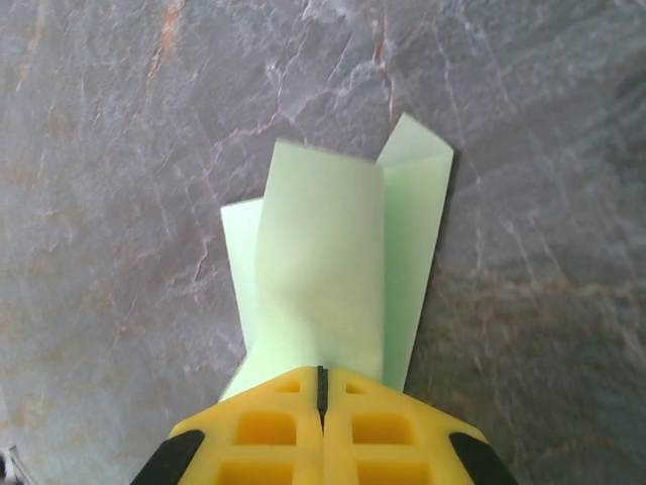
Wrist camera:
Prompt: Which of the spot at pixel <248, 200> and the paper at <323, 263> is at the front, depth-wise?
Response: paper at <323, 263>

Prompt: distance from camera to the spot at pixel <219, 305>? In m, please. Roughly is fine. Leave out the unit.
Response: 0.14

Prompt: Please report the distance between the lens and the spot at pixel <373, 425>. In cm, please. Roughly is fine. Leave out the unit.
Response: 7

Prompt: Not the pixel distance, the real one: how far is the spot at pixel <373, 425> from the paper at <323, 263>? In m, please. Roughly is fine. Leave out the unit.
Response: 0.03

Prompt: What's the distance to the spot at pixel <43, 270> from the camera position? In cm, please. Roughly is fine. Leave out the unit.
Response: 28

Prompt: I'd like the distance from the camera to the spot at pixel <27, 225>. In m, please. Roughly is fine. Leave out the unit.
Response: 0.29

